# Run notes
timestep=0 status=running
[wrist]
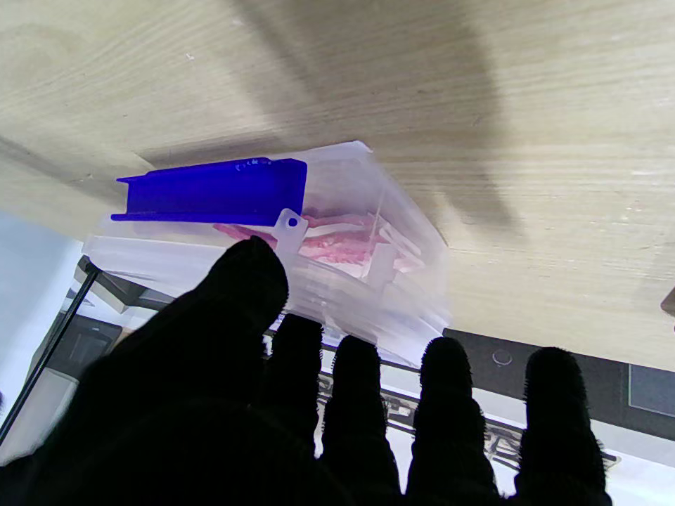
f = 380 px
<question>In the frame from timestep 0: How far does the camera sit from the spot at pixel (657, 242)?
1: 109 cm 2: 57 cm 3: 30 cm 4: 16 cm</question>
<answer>4</answer>
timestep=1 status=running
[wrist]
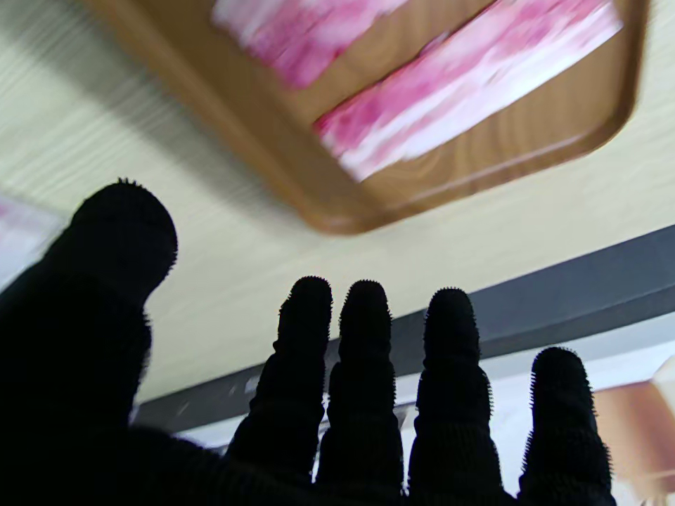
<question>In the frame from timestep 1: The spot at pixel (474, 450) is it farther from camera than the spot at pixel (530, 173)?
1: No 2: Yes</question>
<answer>1</answer>
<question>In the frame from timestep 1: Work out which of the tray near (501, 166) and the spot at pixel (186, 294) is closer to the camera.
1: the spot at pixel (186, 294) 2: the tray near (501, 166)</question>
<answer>2</answer>
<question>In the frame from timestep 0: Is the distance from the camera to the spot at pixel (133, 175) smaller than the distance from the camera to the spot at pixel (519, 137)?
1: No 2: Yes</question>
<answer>1</answer>
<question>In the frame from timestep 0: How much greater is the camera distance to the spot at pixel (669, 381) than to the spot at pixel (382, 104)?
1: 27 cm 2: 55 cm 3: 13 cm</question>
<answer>1</answer>
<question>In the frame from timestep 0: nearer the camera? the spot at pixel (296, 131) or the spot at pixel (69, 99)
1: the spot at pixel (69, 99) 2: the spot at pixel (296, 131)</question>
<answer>2</answer>
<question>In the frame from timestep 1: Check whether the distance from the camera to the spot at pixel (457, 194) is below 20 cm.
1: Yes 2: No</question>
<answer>2</answer>
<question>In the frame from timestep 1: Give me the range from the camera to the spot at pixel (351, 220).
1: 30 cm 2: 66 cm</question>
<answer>1</answer>
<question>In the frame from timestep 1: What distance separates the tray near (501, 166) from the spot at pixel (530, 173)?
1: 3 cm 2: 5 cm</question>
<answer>1</answer>
